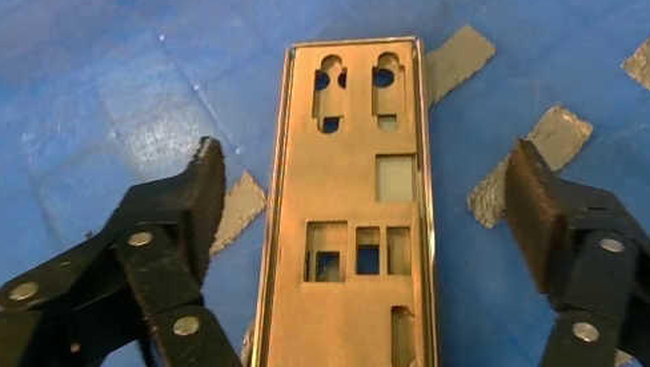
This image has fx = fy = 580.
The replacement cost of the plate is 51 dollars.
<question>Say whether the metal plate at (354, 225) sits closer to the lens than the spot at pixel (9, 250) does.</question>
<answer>yep</answer>
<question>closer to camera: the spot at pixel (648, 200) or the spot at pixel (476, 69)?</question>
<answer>the spot at pixel (648, 200)</answer>
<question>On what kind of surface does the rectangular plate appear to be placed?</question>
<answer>The plate appears to be placed on a blue surface with pieces of tape on it.</answer>
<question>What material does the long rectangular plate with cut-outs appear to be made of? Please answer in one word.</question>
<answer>Metal</answer>
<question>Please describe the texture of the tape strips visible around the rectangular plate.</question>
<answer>The tape strips have a rough, wrinkled texture.</answer>
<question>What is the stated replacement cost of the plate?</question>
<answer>The stated replacement cost of the plate is 51 dollars.</answer>
